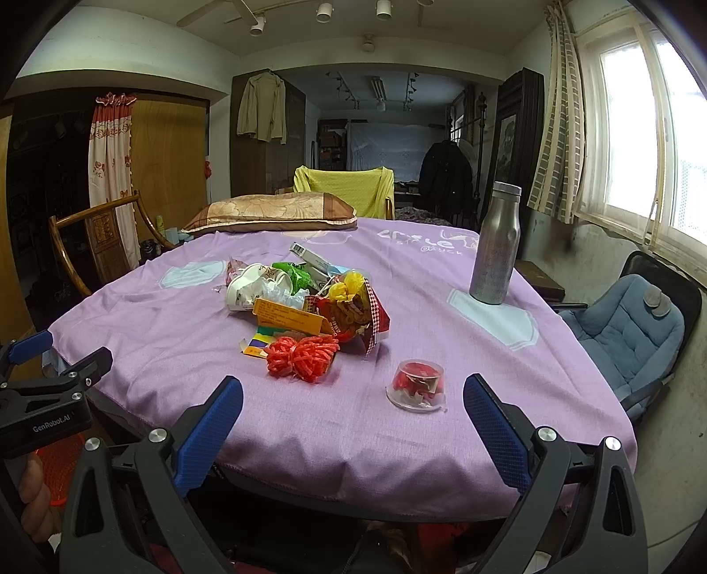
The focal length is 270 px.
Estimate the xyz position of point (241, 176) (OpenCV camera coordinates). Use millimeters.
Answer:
(-1130, -1234, 2297)

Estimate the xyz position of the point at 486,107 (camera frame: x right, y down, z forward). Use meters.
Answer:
(1.218, -1.825, 1.847)

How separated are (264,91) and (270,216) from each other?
2022mm

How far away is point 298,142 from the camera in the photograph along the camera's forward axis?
294.9 cm

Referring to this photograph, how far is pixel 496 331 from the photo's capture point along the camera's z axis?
1.095 feet

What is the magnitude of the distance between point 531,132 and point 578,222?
27.53 inches

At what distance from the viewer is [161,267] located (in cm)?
51.5

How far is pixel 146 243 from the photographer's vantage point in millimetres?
1620

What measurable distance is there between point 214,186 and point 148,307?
2.581m

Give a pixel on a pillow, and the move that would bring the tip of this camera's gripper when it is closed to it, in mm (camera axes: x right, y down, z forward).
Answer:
(270,214), offset (-275, -314, 675)

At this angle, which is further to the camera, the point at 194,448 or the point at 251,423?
the point at 251,423

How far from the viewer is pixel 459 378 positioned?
0.260m

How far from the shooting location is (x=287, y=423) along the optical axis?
19.8cm

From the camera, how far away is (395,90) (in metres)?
3.216

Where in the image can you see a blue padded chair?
[632, 327]

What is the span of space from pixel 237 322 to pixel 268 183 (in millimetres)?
2448

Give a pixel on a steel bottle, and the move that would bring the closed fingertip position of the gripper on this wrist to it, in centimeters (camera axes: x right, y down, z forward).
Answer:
(495, 247), offset (22.0, -12.3, 25.8)

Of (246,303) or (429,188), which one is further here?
(429,188)

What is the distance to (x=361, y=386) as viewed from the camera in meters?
0.246

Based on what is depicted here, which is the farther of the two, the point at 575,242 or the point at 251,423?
the point at 575,242

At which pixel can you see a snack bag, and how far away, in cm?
[354,314], 28.5 cm
